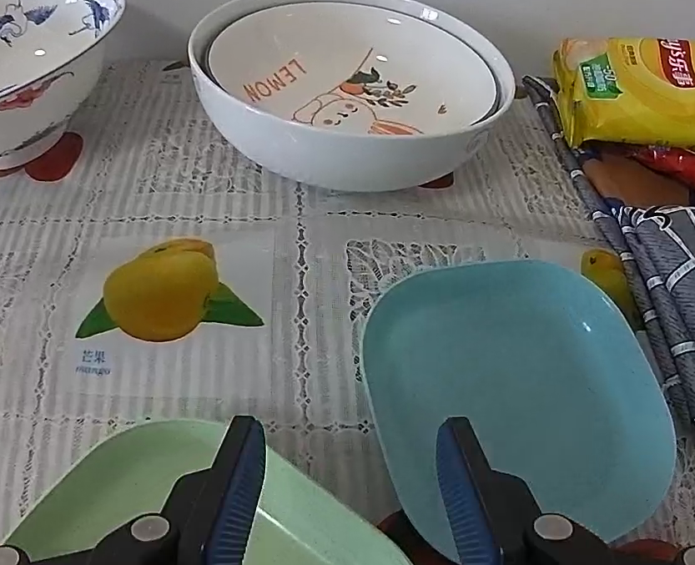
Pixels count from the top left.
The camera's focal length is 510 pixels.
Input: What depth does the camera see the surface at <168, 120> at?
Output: 325 mm
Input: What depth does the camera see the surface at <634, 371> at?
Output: 223 mm
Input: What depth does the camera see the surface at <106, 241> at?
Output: 255 mm
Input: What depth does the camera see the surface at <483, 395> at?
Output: 229 mm
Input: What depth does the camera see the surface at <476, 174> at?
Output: 332 mm
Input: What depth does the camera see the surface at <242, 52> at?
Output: 312 mm
